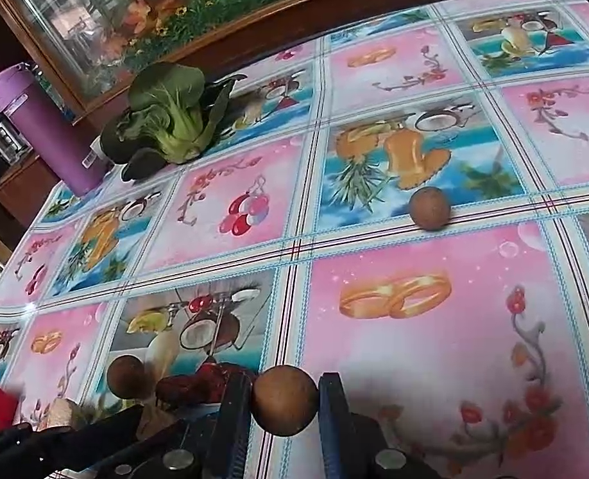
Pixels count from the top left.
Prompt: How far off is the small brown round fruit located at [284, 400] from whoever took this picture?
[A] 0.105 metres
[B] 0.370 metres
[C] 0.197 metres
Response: [A] 0.105 metres

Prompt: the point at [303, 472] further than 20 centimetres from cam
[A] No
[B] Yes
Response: [A] No

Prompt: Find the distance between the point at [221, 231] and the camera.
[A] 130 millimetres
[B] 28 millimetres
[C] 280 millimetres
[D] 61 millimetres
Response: [C] 280 millimetres

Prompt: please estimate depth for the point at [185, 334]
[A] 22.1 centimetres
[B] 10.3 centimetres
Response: [A] 22.1 centimetres

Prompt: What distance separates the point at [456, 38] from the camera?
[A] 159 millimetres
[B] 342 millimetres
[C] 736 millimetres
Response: [B] 342 millimetres

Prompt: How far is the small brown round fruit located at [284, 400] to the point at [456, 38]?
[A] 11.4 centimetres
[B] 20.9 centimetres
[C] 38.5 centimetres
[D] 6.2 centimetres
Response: [C] 38.5 centimetres

